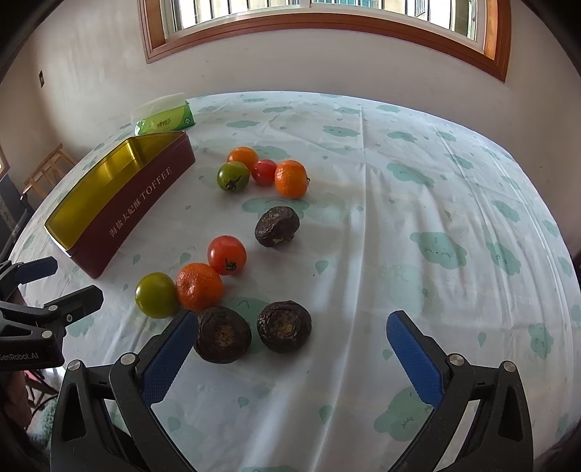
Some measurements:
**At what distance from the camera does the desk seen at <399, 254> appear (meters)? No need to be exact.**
Approximately 0.19 meters.

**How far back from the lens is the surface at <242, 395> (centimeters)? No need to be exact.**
Approximately 12 centimeters.

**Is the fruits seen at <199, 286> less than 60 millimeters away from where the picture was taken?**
No.

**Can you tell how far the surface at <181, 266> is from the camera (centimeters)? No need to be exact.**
Approximately 19 centimeters.

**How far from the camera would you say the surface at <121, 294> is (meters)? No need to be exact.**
Approximately 0.17 meters.

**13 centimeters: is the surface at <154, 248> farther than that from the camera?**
Yes.

